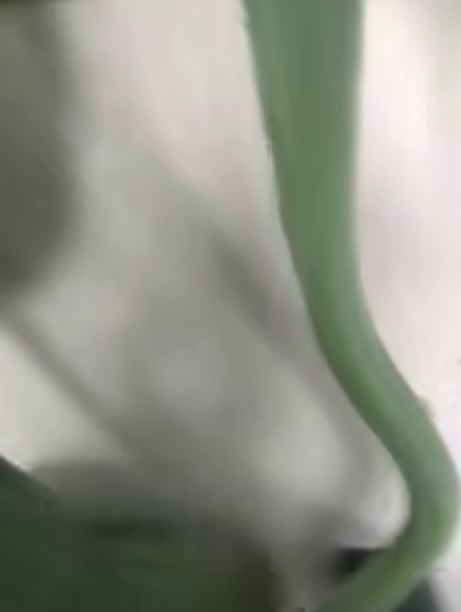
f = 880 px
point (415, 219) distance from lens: 80 millimeters.
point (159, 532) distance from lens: 105 millimeters.
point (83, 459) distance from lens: 99 millimeters.
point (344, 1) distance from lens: 69 millimeters.
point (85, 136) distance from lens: 77 millimeters.
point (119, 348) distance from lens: 90 millimeters.
